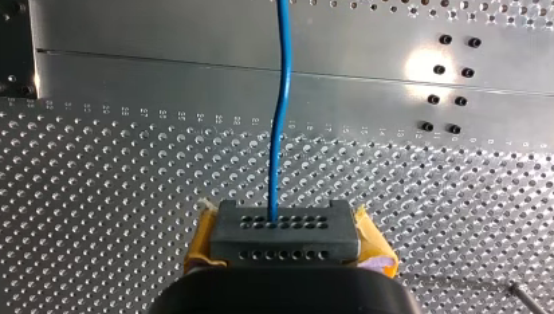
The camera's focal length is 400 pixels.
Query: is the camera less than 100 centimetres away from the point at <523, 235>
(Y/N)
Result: Y
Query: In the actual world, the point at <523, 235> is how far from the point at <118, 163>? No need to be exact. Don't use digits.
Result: Forty-eight centimetres
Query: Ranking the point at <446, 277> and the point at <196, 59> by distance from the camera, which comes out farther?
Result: The point at <446, 277>
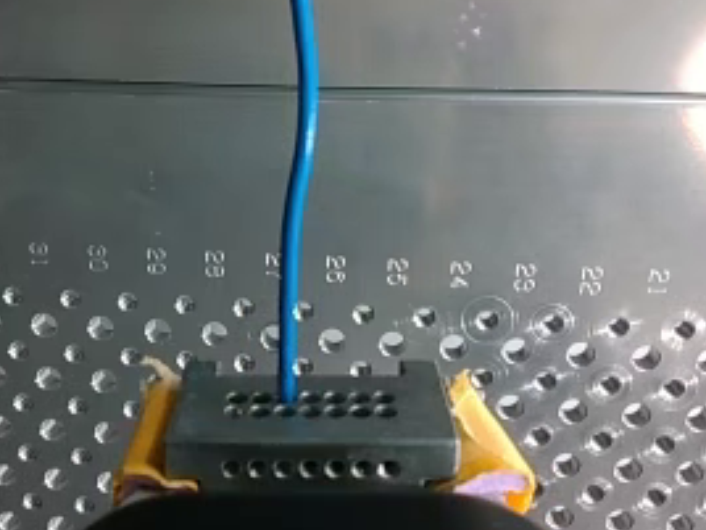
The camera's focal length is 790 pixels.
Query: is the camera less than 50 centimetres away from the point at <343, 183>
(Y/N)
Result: Y
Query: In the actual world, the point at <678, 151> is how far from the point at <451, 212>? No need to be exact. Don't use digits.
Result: Seven centimetres
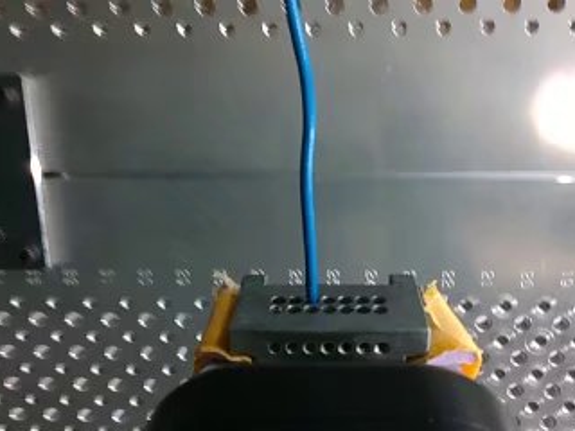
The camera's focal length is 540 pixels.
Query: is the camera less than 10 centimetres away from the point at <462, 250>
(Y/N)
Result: N
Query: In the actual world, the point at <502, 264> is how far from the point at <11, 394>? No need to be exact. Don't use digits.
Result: Twenty-eight centimetres
